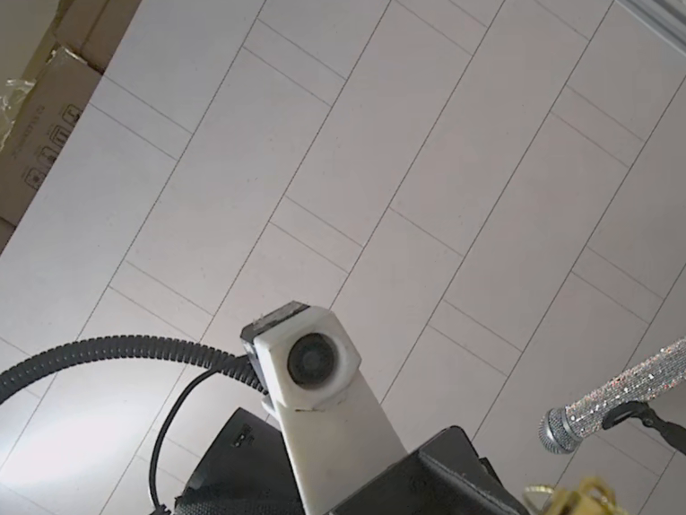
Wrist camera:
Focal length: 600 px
Q1. Quick one: depth of the spot at pixel x=584, y=246?
A: 76.2 cm
B: 36.8 cm
A1. A

Q2. Measure the straight-line distance from the spot at pixel x=584, y=246 to the spot at pixel x=398, y=93.
A: 30.6 cm
B: 13.9 cm
A2. A

Q3. How far does the camera sit from the spot at pixel x=161, y=222?
A: 148.2 cm
B: 46.7 cm
C: 83.2 cm
A3. C

Q4. is the spot at pixel x=22, y=416 closer than 100 cm to the camera
A: Yes
B: No
A4. A

Q5. What's the depth to the spot at pixel x=496, y=363?
A: 131.4 cm
B: 78.2 cm
A5. B

Q6. Find the depth of the spot at pixel x=398, y=93.
A: 79.4 cm
B: 135.9 cm
A6. A

